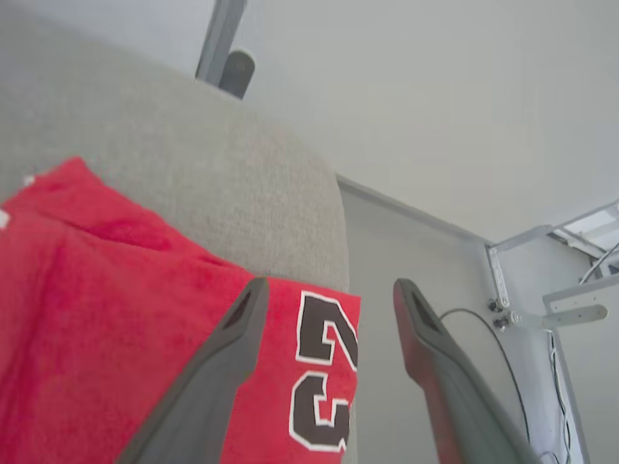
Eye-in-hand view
Operator: Hey, which is nearer the camera, the surface at x=545, y=164 or the surface at x=606, y=310? Answer in a sentence.
Robot: The surface at x=545, y=164 is closest.
Operator: Hey, which is nearer the camera, the surface at x=177, y=195 or the surface at x=315, y=120? Answer in a sentence.
Robot: The surface at x=177, y=195 is closest.
Operator: Hey, which is nearer the camera, the surface at x=100, y=156 or the surface at x=505, y=367? Answer in a sentence.
Robot: The surface at x=100, y=156 is closest.
Operator: Tell me the distance from the viewpoint to the surface at x=237, y=249. Use metres. Tell me briefly.
Robot: Depth: 0.250 meters.
Operator: The surface at x=100, y=156 to the surface at x=505, y=367, how far? Use metres. Tell me briefly.
Robot: About 1.016 meters.
